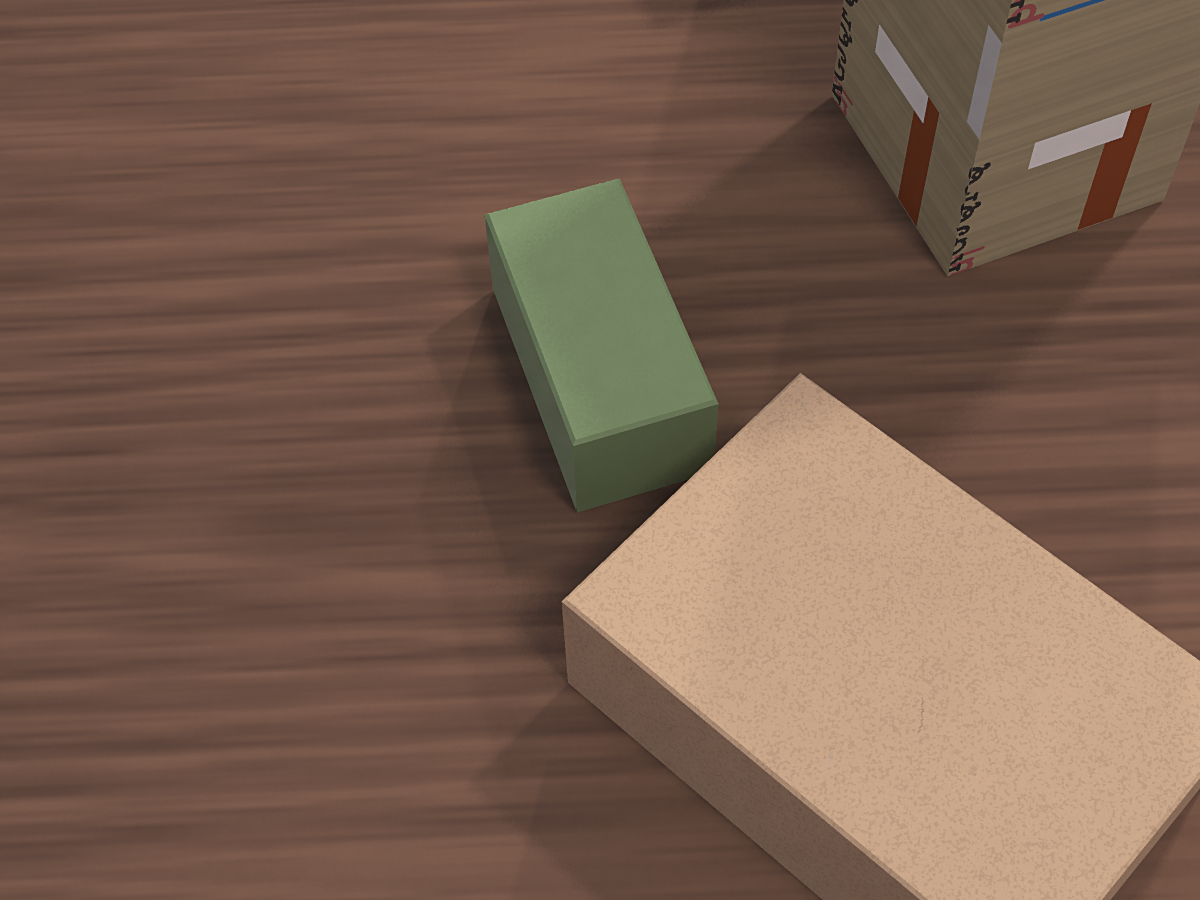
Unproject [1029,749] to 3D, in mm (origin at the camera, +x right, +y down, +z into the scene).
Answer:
(87, 61, 376)

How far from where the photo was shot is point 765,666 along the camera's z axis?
387 mm

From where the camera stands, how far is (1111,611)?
1.287 feet

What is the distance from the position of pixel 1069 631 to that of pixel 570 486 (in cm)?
12.7

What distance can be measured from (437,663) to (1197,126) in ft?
0.862

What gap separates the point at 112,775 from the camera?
423 mm

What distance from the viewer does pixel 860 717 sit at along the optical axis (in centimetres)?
38.1

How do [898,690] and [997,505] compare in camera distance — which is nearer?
[898,690]

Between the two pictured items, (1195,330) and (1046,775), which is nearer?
(1046,775)

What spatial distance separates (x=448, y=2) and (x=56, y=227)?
0.437ft

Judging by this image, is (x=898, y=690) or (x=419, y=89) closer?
(x=898, y=690)

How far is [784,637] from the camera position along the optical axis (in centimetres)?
39.1

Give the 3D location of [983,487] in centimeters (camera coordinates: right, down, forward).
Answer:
(9.5, 0.9, 45.9)

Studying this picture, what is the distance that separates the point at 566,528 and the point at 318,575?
6.1 cm

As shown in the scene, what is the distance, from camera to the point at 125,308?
493 mm

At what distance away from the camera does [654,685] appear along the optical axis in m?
0.390

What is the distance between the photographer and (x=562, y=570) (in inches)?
17.66
